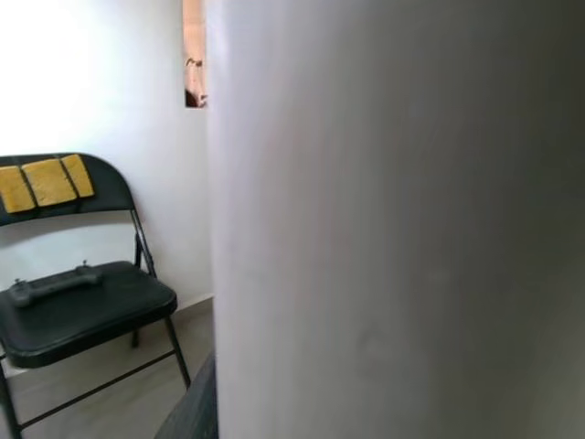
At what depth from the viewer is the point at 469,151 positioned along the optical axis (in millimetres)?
33

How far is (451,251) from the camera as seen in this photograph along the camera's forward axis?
3.6 centimetres

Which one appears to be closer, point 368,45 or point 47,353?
point 368,45

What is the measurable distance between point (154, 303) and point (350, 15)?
3.215 ft

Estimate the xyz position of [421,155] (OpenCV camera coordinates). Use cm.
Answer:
(1.2, -0.6, 3.4)

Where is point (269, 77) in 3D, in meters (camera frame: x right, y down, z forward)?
(-0.002, -0.014, 0.038)

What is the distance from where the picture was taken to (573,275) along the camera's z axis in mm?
36

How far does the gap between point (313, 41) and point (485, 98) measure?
0.02m

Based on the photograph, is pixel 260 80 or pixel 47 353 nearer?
pixel 260 80

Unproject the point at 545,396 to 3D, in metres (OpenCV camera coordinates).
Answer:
(0.028, 0.020, 0.040)

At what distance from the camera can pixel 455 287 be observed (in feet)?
0.12

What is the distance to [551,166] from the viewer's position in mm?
33

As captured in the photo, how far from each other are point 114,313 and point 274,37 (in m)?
0.97

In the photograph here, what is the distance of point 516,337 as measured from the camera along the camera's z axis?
0.124 feet

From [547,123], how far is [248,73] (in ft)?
0.10

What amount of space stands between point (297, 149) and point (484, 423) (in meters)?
0.04

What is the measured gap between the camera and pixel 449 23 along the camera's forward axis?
0.03m

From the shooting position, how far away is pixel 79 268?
0.99m

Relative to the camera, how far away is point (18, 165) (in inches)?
35.88
